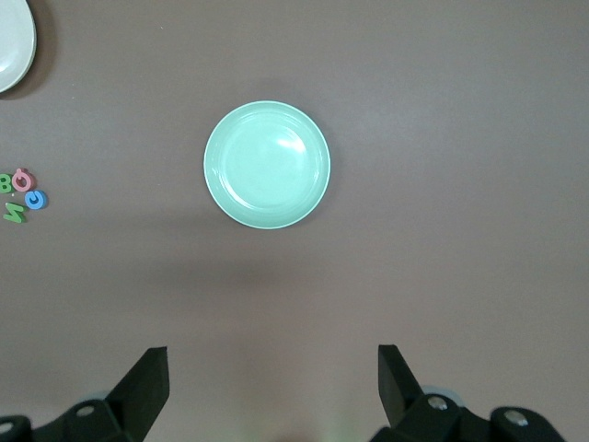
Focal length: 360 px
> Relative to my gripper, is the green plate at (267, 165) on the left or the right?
Going by the photo, left.
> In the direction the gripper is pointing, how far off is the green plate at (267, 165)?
I'd say 16.8 in.
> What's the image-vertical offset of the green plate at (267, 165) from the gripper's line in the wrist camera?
Nudge it 4.1 in up.
